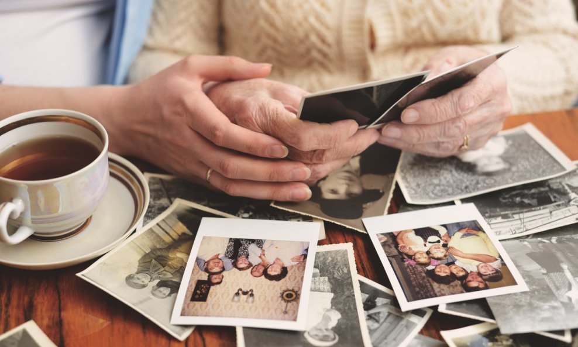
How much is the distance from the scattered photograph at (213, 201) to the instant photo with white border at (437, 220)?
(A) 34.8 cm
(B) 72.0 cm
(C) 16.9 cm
(C)
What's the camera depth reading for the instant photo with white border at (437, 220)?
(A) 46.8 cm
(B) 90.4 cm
(A)
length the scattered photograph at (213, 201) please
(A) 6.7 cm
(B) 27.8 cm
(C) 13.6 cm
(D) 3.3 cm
(C)
